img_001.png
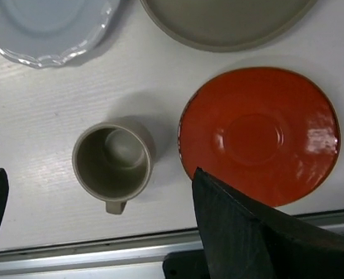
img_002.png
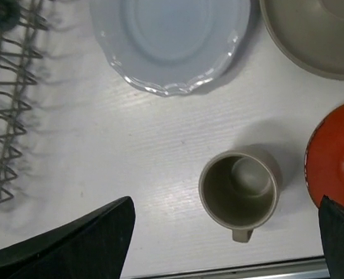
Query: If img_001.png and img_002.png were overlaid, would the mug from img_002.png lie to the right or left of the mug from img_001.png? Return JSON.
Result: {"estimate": "right"}
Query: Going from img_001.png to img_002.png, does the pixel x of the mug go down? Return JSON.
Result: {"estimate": "no"}
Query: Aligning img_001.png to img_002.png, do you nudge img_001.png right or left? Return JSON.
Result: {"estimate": "right"}
